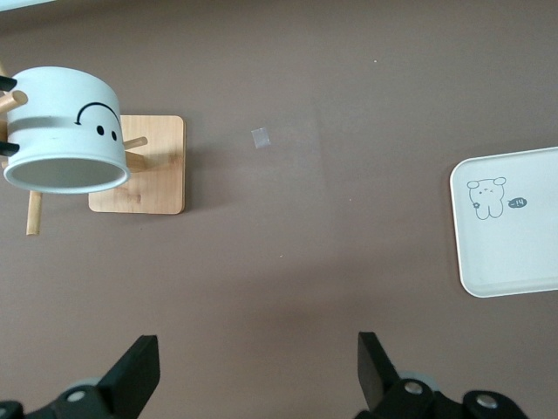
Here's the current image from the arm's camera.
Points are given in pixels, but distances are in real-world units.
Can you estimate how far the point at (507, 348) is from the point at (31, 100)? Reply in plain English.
About 69.3 cm, straight-line.
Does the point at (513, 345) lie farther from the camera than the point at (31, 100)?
Yes
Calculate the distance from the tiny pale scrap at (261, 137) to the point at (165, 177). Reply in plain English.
Just about 16.9 cm.
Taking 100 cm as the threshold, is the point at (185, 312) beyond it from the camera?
No
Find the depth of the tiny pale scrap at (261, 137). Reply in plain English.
The camera is 54.5 cm from the tiny pale scrap at (261, 137).
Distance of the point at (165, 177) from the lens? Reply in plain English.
Looks like 54.8 cm.
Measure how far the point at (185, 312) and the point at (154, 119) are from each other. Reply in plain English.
Estimated: 32.3 cm.
